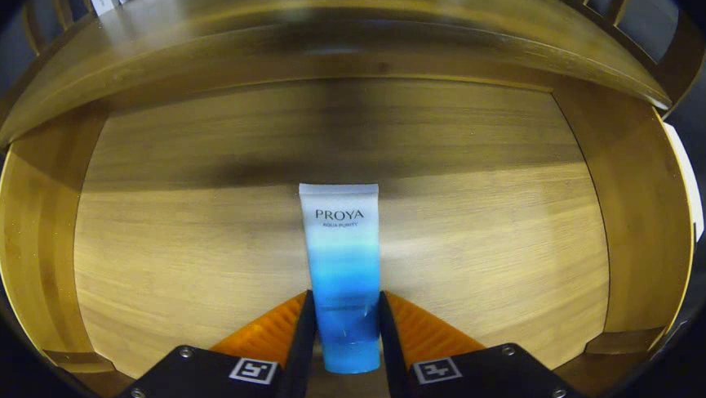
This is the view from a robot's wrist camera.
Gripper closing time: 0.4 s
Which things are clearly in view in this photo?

A PROYA tube, a wooden drawer-like compartment, and a gripper with black and orange fingers are in view.

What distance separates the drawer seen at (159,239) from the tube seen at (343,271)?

~13.3 cm

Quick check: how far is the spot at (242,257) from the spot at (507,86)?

~26.9 cm

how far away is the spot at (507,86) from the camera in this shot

~19.7 cm

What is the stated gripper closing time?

The stated gripper closing time is 0.4 s.

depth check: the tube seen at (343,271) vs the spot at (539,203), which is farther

the spot at (539,203)

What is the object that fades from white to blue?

It is a squeezable tube bearing the brand name PROYA.

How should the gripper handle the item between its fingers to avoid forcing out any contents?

Grip it gently, without squeezing hard.

